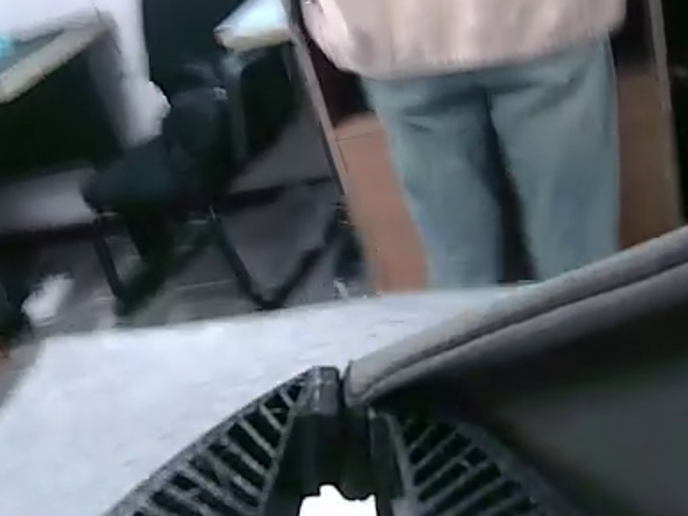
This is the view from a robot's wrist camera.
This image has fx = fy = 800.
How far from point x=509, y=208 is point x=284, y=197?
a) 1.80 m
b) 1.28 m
b
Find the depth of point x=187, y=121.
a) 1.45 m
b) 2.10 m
b
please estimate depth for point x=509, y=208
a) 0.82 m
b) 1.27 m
b
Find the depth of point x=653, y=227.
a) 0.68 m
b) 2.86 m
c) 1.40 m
c
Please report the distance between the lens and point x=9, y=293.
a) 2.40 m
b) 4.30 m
a
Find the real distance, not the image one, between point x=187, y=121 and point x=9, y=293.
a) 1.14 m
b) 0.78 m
b
